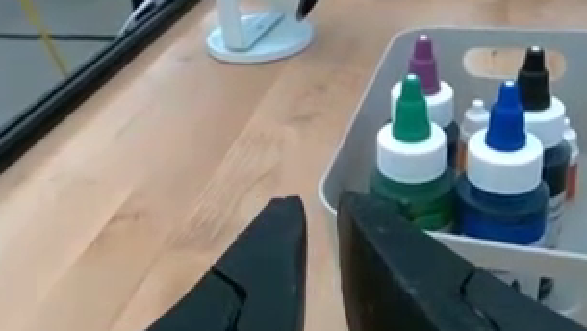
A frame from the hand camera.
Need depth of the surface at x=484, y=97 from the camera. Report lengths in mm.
398 mm.
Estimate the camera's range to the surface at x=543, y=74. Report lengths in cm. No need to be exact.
25 cm.
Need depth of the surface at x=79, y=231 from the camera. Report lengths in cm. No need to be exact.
39 cm.
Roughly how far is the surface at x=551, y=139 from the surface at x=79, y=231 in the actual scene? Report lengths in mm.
274 mm.
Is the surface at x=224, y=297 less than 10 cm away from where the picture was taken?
Yes.
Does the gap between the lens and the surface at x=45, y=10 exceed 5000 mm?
No.
